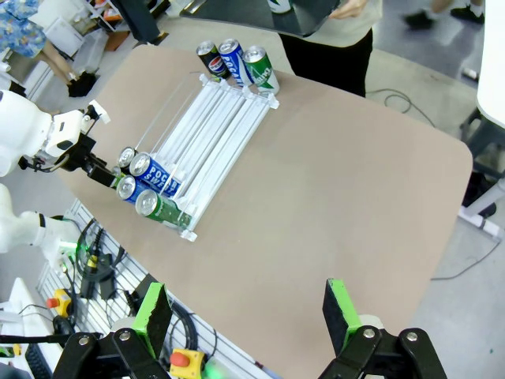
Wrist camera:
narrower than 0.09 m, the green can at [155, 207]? yes
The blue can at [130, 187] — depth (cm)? 54.1 cm
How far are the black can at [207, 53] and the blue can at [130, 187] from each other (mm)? 374 mm
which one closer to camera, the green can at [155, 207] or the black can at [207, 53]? the green can
